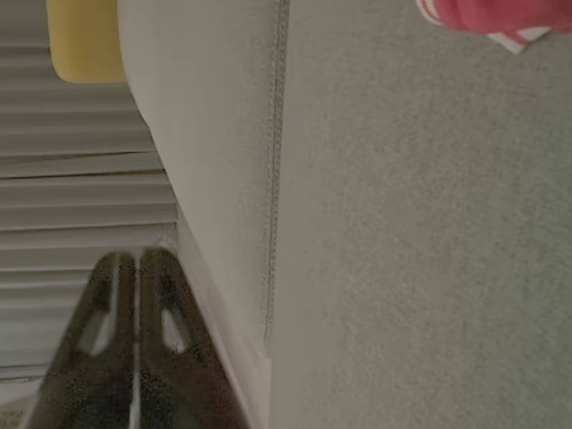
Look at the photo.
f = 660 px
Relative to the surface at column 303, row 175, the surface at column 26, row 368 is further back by 3645 millimeters.
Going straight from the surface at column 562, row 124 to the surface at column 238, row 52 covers 473 millimeters.
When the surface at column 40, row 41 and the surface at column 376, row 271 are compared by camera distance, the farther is the surface at column 40, row 41.
